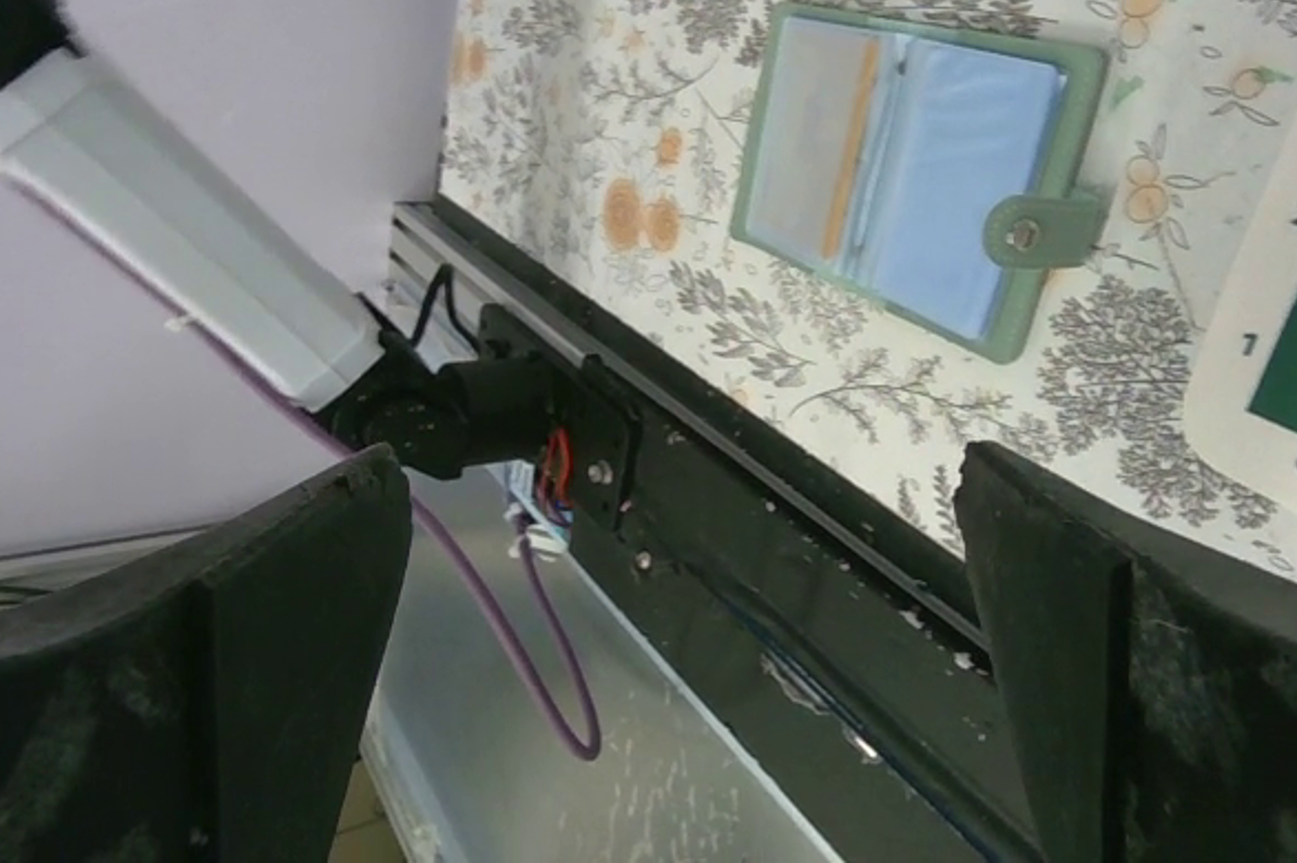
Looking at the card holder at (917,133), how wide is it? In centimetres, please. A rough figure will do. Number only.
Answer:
10
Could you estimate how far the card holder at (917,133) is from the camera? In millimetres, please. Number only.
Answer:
338
